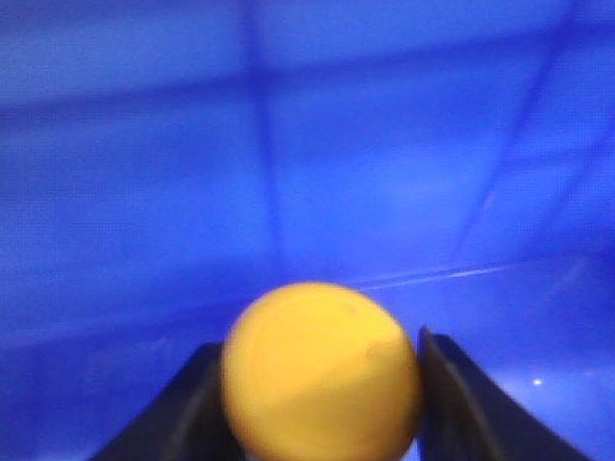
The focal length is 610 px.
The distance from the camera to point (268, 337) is 11 centimetres.
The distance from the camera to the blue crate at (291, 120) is 14 centimetres.
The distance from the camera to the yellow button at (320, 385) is 11 centimetres.
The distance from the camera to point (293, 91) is 14 centimetres.
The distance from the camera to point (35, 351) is 23 centimetres.
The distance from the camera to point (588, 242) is 24 centimetres.
